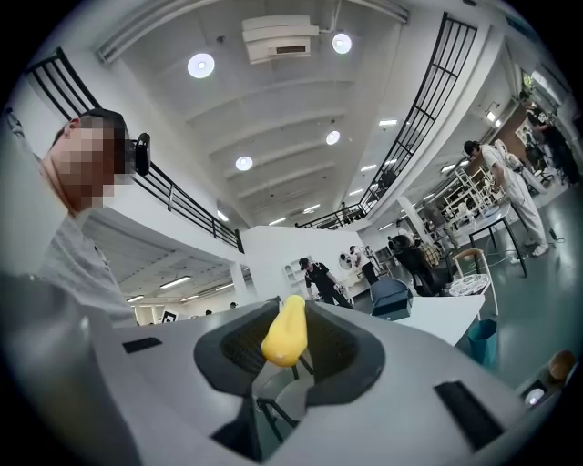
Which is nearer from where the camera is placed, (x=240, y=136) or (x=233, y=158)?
(x=240, y=136)

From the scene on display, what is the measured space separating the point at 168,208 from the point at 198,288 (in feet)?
15.616

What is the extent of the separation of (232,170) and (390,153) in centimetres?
584.5

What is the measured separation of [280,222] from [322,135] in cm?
582.0

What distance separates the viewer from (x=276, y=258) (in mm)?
4345

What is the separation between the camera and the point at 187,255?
7.511 ft

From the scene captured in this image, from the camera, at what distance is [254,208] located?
760.5 cm

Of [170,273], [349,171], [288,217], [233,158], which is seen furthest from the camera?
[288,217]

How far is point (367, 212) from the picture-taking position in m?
6.336

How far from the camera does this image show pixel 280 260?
4315mm

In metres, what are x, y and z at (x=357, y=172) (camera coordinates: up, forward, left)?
(3.451, 6.974, -3.687)

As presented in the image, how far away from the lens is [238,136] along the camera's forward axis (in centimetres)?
390.6

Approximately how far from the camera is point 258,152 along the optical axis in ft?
15.770

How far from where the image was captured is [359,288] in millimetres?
3844

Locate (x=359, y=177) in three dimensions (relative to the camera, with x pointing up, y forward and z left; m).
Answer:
(3.387, 7.429, -4.020)

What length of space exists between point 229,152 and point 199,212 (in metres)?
2.867

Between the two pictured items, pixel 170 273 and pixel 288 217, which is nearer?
pixel 170 273

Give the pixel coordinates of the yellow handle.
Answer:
[284, 330]
